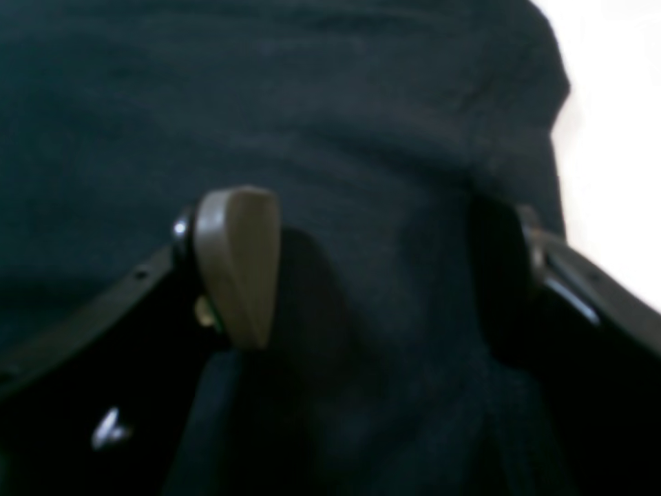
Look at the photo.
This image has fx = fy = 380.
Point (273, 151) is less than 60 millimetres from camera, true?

no

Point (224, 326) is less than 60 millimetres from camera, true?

no

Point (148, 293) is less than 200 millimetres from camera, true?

yes

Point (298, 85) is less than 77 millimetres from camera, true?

no

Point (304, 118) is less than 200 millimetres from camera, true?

yes

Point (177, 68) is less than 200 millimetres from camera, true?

yes

